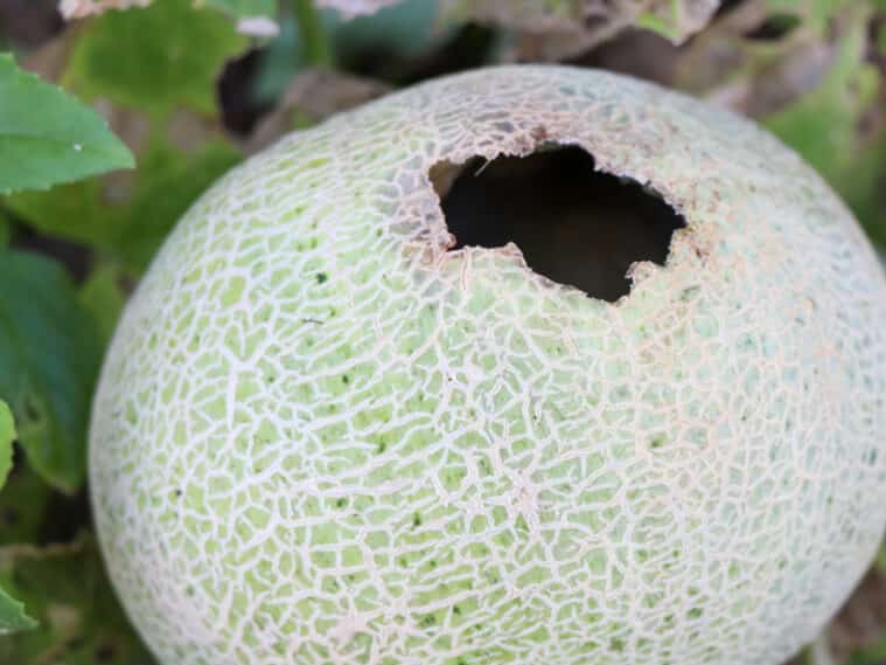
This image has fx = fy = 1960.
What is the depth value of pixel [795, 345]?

approximately 0.340 metres

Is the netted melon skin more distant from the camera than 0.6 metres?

no

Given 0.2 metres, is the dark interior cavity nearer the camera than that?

no

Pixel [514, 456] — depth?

approximately 0.325 metres

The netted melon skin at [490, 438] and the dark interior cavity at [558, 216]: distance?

approximately 0.061 metres

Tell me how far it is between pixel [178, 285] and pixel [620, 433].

approximately 0.086 metres

